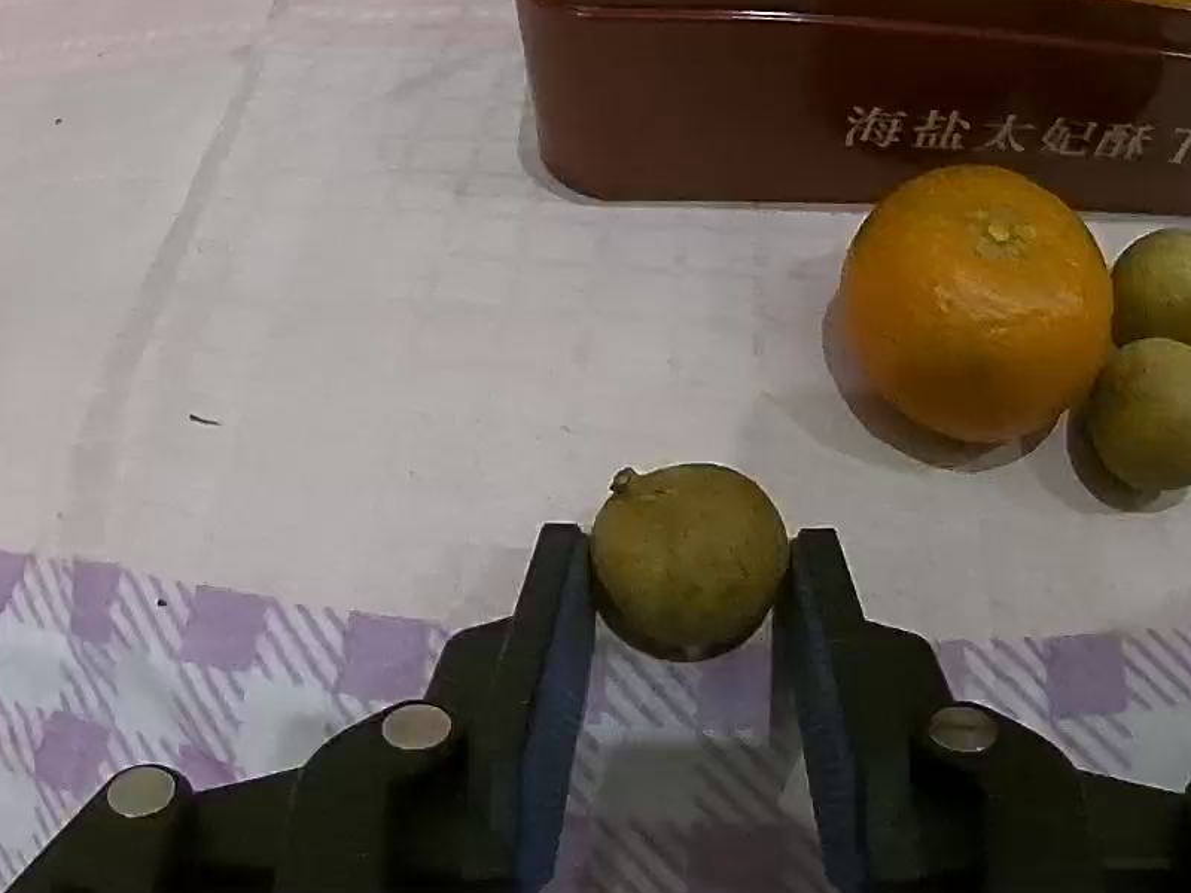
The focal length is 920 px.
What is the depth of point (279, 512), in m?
0.132
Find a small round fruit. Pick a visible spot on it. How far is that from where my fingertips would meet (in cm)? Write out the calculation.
Where the fingertips would meet: at (683, 553), depth ≈ 13.1 cm
Small round fruit: at (682, 545), depth ≈ 11.1 cm
Forward = object depth - fingertip depth = 11.1 - 13.1 = -2.0 cm
Right of the fingertips ≈ 0.0 cm
Down from the fingertips ≈ -0.6 cm
Total distance = √(forward² + right² + down²) = √((-2.0)² + 0.0² + (-0.6)²) = 2.1 cm
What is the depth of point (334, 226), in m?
0.161
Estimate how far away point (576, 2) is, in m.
0.129
